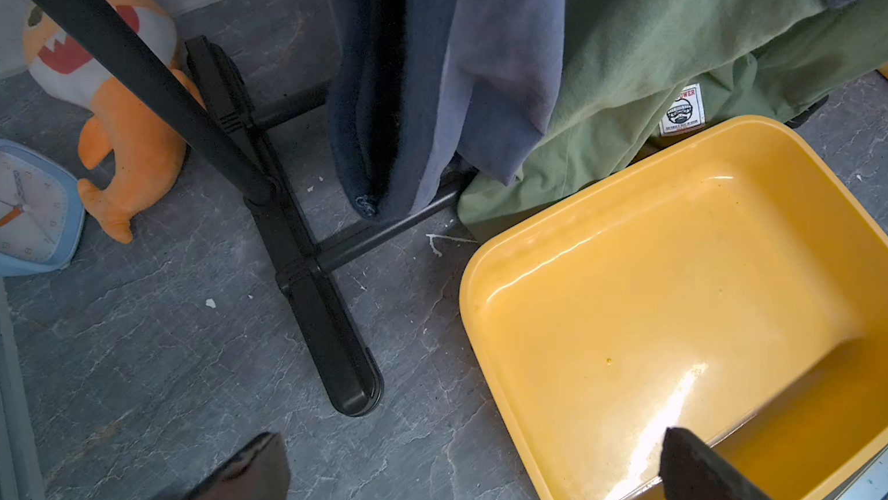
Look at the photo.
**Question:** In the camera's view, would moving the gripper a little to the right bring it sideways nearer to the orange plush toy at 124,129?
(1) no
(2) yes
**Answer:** 1

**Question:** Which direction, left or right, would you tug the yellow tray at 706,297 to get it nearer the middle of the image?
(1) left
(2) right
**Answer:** 1

